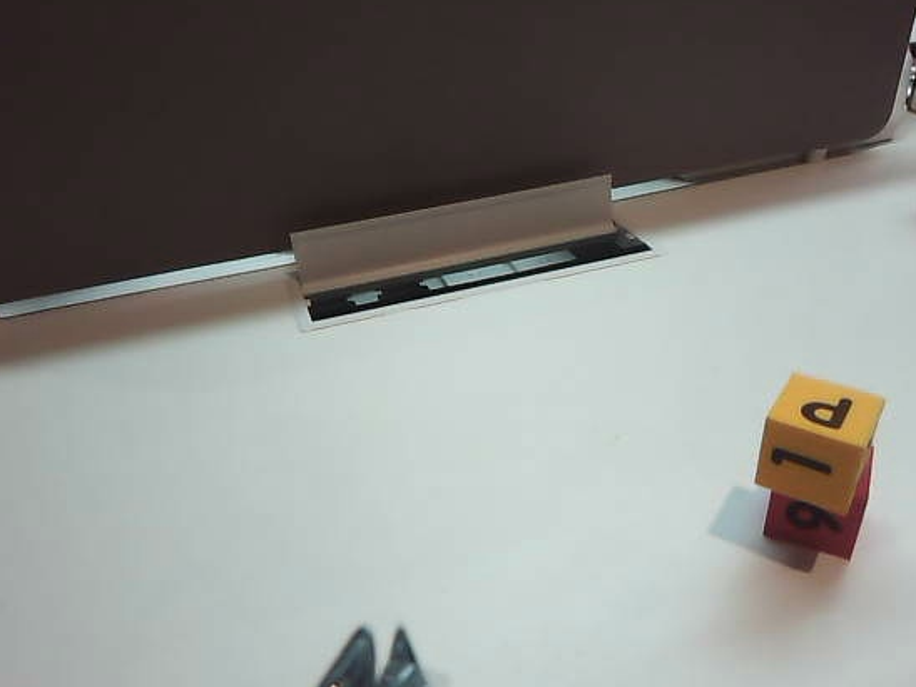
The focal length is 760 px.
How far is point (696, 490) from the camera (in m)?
0.520
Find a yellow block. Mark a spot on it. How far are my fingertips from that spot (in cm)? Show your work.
Where the fingertips would meet: at (381, 659), depth ~ 9.5 cm
Yellow block: at (821, 420), depth ~ 41.7 cm
Ahead = object depth - fingertip depth = 41.7 - 9.5 = 32.2 cm
Right of the fingertips ~ 20.9 cm
Down from the fingertips ~ -0.2 cm
Straight-line distance = sqrt(ahead**2 + right**2 + down**2) = sqrt(32.2**2 + 20.9**2 + (-0.2)**2) = 38.4 cm
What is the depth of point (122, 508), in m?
0.541
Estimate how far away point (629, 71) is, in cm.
89.5
